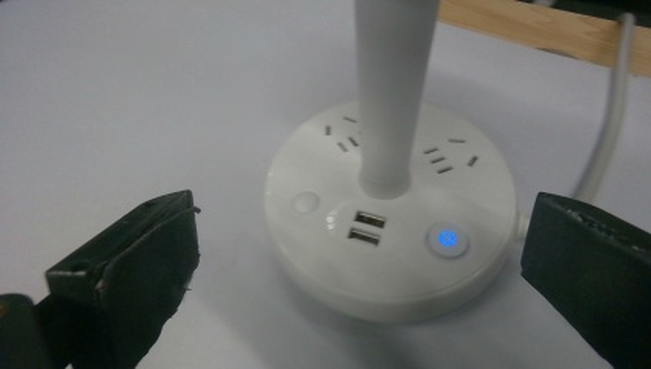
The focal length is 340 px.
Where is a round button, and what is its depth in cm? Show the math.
Location: (449, 242)
Endpoints: (429, 231), (466, 249)
Size in pixels = √((466 − 429)² + (249 − 231)²) = 41 px
Real size ≈ 1.6 cm
Depth = focal length × real size / size in pixels = 340 × 1.6 / 41 = 13.3 cm
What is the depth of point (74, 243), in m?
0.19
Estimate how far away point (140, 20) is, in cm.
33.0
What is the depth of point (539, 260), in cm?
8.2
